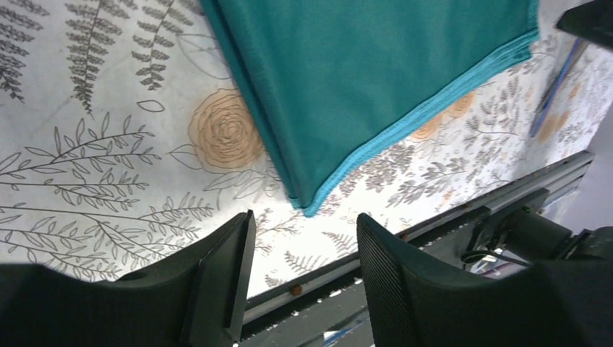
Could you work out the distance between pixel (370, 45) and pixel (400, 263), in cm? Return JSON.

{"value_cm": 12.2}

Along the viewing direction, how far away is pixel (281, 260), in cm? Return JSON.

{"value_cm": 20.1}

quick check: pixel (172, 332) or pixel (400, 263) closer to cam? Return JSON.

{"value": "pixel (172, 332)"}

